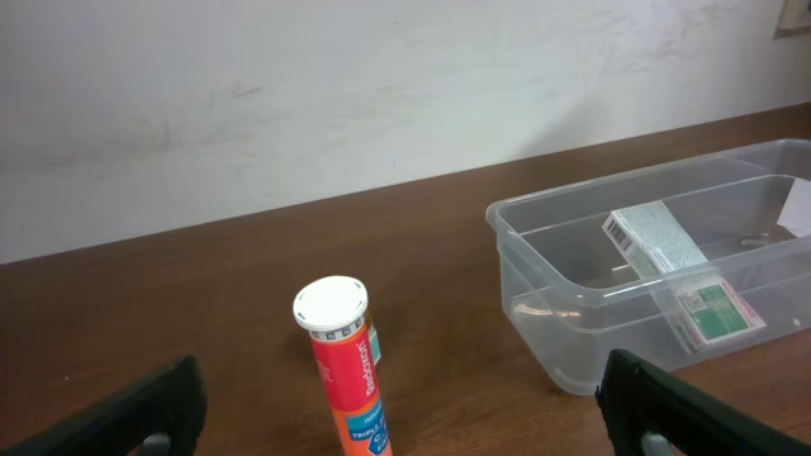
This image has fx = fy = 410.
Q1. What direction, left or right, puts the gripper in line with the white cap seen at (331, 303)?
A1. Looks like left.

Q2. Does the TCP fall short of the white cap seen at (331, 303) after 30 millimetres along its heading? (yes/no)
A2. Yes.

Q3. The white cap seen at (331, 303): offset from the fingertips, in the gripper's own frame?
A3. Shift 32 millimetres to the left, 38 millimetres down and 79 millimetres forward.

